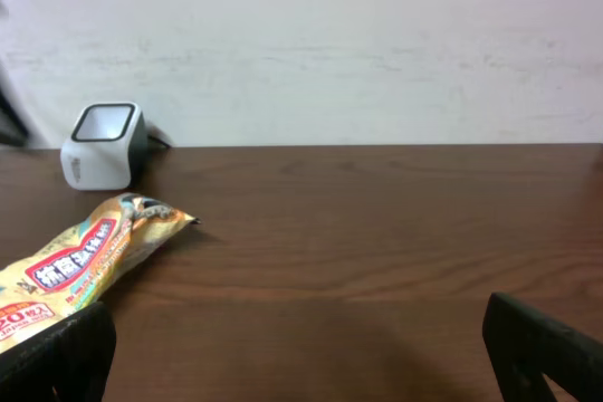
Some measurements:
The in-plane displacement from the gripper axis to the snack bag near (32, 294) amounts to 20.1cm to the left and 11.1cm down.
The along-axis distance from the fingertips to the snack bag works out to 14.9cm.
